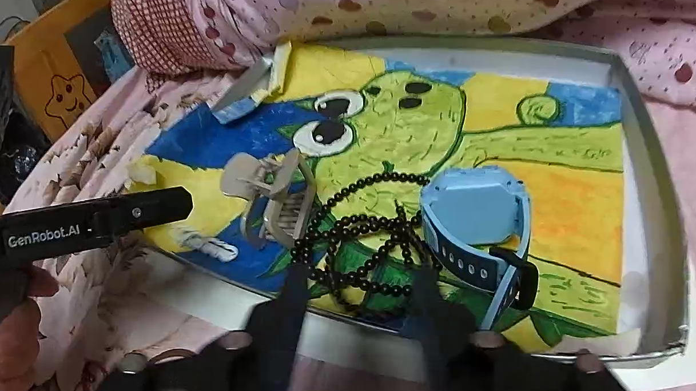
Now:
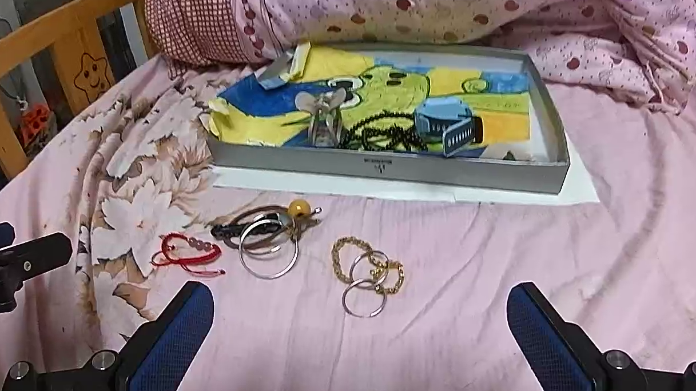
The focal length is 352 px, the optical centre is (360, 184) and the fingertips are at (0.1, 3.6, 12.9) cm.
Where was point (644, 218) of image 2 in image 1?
out of view
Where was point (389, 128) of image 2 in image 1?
[383, 213]
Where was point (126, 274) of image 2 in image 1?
out of view
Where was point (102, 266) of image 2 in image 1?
out of view
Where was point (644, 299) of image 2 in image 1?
out of view
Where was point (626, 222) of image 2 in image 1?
out of view
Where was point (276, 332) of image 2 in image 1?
out of view
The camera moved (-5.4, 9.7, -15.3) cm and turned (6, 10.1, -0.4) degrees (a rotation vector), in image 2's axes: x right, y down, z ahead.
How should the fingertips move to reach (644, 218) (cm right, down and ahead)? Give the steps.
Match in image 1: out of view, so can't triangulate
Estimated depth: about 22.4 cm
Right of the camera: about 24.1 cm
Down from the camera: about 2.9 cm
From the fingertips = (right, down, depth) - fingertips = (24.1, 2.9, 22.4) - (0.1, 3.6, 12.9) = (24.0, -0.7, 9.5) cm
Would closing now pinch that exact spot? no
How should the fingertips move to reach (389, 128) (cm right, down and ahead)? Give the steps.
Match in image 1: (383, 213)
Lens distortion: small
Corrected for the turn = (383, 213) rotated by (-6, -10.1, 0.4) degrees = (320, 251)
Shift in y = 251 - 128 = 123 px
Pixels from centre = 251 - 184 = 67 px
Depth = (focal length * move down - pixels from centre * move ahead) / shift = (352 * 9.7 - 67 * (-15.3)) / 123 = (3414.4 - (-1025.1)) / 123 = 4439.5 / 123 = 36.1 cm
Right of the camera = (x - centre x) * depth / focal length = (389 - 360) * 36.1 / 352 = 3.0 cm
Down from the camera = (y - centre y) * depth / focal length = (128 - 184) * 36.1 / 352 = -5.7 cm
From the fingertips = (right, down, depth) - fingertips = (3.0, -5.7, 36.1) - (0.1, 3.6, 12.9) = (2.9, -9.3, 23.2) cm
Would closing now pinch that exact spot? no
